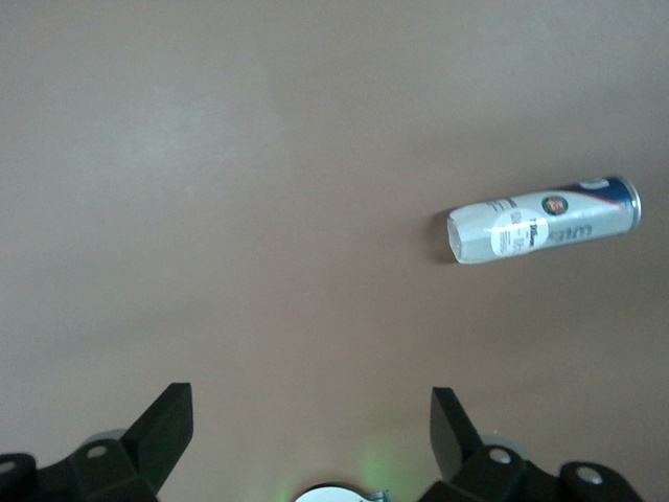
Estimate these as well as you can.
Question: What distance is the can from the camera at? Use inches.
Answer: Seen from the camera, the can lies at a depth of 18.8 inches.

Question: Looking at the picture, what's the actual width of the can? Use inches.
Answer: In reality, the can is 2.7 inches wide.

